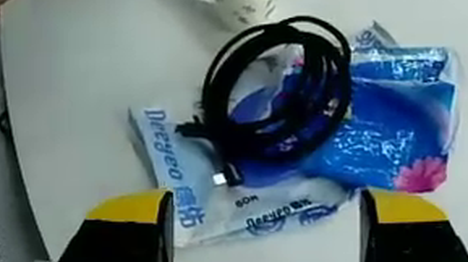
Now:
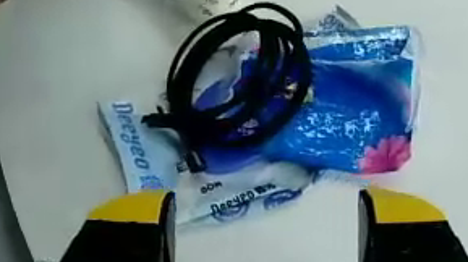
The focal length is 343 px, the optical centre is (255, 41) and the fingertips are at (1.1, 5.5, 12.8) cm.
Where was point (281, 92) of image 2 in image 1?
[323, 110]
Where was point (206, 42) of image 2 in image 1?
[244, 52]
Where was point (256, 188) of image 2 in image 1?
[292, 203]
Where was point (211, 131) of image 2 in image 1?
[249, 145]
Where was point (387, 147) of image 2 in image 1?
[423, 168]
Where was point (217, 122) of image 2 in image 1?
[257, 136]
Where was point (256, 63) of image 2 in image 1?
[299, 79]
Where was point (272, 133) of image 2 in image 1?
[311, 149]
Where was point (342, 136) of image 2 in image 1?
[379, 155]
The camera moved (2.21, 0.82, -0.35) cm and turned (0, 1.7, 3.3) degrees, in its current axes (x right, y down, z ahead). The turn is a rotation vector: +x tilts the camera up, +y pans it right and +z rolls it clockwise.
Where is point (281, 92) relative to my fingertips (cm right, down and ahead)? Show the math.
In image 1: (323, 110)
Lens distortion: small
Without the rotation = (323, 110) rotated by (0, -1.7, -3.3) degrees = (316, 106)
Parallax in x = 316 − 281 = 35 px
Pixels from centre = 316 − 255 = 61 px
Depth = (focal length × move right − pixels from centre × move ahead) ÷ parallax = (343 × 2.21 − 61 × (-0.35)) ÷ 35 = (758.03 − (-21.35)) ÷ 35 = 779.38 ÷ 35 = 22.3 cm
Right of the camera = (x − centre x) × depth ÷ focal length = (281 − 255) × 22.3 ÷ 343 = 1.7 cm
Down from the camera = (y − centre y) × depth ÷ focal length = (92 − 41) × 22.3 ÷ 343 = 3.3 cm
Offset = (right, down, depth) − fingertips = (1.7, 3.3, 22.3) − (1.1, 5.5, 12.8) = (0.6, -2.2, 9.5) cm
Would the fingertips close on that exact spot? no
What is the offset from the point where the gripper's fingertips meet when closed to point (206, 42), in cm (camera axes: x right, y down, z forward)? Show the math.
In image 1: (244, 52)
Lens distortion: small
Without the rotation = (244, 52) rotated by (0, -1.7, -3.3) degrees = (234, 53)
Parallax in x = 234 − 206 = 28 px
Pixels from centre = 234 − 255 = -21 px
Depth = (focal length × move right − pixels from centre × move ahead) ÷ parallax = (343 × 2.21 − (-21) × (-0.35)) ÷ 28 = (758.03 − 7.35) ÷ 28 = 750.68 ÷ 28 = 26.8 cm
Right of the camera = (x − centre x) × depth ÷ focal length = (206 − 255) × 26.8 ÷ 343 = -3.8 cm
Down from the camera = (y − centre y) × depth ÷ focal length = (42 − 41) × 26.8 ÷ 343 = 0.1 cm
Offset = (right, down, depth) − fingertips = (-3.8, 0.1, 26.8) − (1.1, 5.5, 12.8) = (-4.9, -5.4, 14.0) cm
Would the fingertips close on that exact spot? no
